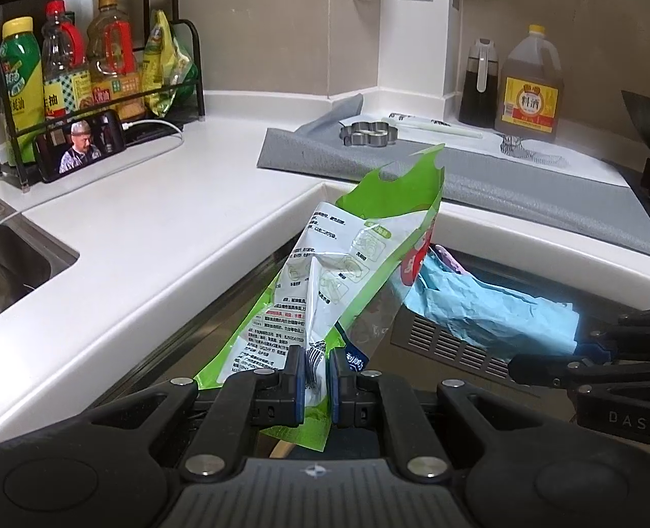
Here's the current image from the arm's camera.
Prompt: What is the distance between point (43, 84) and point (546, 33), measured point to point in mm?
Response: around 1008 mm

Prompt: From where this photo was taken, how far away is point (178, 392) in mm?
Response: around 86 mm

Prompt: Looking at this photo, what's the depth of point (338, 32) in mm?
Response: around 573 mm

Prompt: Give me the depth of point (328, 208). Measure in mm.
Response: around 199 mm

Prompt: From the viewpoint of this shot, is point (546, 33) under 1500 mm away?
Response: yes

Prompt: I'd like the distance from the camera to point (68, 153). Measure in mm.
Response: around 480 mm

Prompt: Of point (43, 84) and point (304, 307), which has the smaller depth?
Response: point (304, 307)

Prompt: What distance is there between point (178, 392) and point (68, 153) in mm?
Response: around 576 mm

